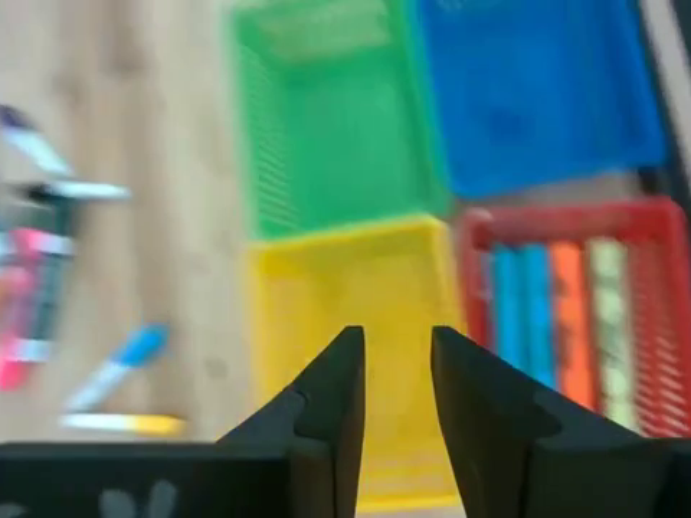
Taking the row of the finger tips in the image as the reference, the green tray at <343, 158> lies above it.
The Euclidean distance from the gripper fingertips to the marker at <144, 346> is 28 cm.
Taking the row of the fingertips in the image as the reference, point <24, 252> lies above it.
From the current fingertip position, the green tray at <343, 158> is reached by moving 2 cm left, 1 cm up and 24 cm forward.
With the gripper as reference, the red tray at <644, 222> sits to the right.
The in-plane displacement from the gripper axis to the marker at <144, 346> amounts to 16 cm left and 12 cm down.
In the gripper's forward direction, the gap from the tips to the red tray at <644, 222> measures 15 cm.
